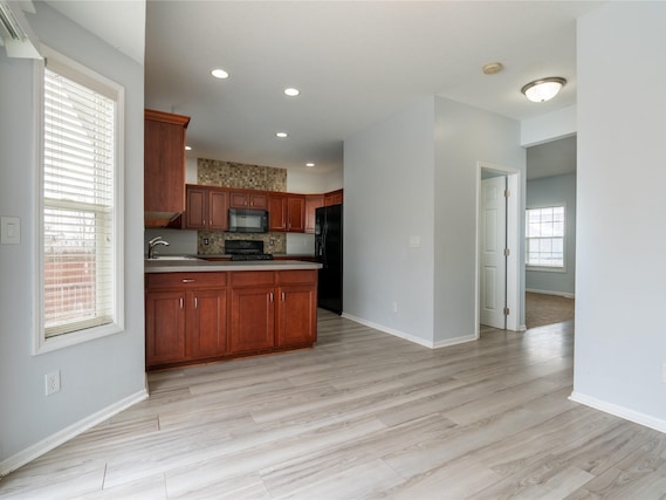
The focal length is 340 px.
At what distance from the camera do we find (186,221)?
5.85 m

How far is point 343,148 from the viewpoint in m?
5.48

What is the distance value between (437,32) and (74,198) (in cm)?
270

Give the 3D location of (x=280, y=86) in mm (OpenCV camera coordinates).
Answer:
(-527, -1640, 3414)

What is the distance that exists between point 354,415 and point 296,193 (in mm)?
5411

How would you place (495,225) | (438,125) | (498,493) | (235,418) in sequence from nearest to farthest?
(498,493), (235,418), (438,125), (495,225)

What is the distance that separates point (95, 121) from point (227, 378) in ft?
6.83

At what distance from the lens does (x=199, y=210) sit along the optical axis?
19.6ft

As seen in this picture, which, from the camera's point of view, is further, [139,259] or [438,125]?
[438,125]

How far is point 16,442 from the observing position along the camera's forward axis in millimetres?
1662

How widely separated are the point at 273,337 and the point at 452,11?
3.08 m

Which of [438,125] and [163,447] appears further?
[438,125]

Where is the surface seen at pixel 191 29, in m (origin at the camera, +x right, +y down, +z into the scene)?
(-1.04, -1.61, 2.49)

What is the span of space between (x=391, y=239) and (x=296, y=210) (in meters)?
3.03

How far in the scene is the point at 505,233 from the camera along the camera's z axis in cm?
456

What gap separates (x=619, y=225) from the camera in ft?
7.35

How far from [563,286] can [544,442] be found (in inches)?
282

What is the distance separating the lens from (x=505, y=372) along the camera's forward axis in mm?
3012

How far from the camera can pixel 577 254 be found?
2.46 meters

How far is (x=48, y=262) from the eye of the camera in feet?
6.13

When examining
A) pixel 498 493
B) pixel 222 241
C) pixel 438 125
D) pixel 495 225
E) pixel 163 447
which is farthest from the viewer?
pixel 222 241

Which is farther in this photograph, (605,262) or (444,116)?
(444,116)

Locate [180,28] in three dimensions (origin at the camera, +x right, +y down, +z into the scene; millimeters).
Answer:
(-1108, -1611, 2475)
